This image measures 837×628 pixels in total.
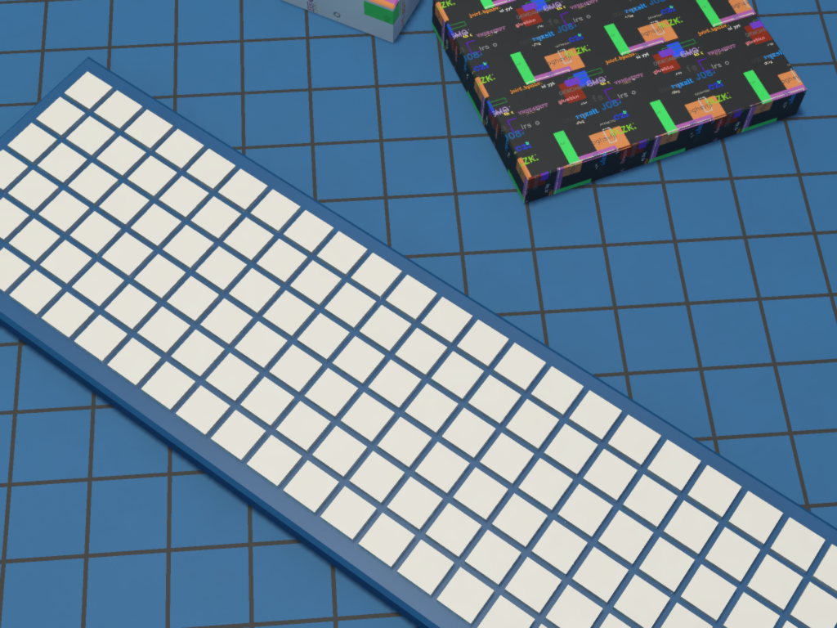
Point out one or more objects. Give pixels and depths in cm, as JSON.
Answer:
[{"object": "keyboard", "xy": [373, 392], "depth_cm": 54.9}]

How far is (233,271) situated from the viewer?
573 millimetres

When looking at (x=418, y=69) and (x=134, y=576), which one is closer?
(x=134, y=576)

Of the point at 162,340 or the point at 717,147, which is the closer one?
the point at 162,340

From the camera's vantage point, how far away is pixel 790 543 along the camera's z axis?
0.518 m

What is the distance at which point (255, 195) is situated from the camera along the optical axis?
0.592 meters

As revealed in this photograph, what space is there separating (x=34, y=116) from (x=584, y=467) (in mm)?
305

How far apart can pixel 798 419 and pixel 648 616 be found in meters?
0.119

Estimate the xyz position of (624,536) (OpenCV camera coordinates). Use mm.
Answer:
(82, 89, 518)

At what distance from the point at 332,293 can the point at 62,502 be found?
0.472ft

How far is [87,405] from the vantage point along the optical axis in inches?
22.03

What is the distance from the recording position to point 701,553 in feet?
1.699

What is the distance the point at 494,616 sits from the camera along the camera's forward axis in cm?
50.1

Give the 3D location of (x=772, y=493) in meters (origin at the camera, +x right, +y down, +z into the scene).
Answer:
(0.144, 0.073, 0.531)

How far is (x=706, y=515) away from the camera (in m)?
0.523

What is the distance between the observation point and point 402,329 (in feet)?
1.840

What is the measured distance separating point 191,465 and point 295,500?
52mm
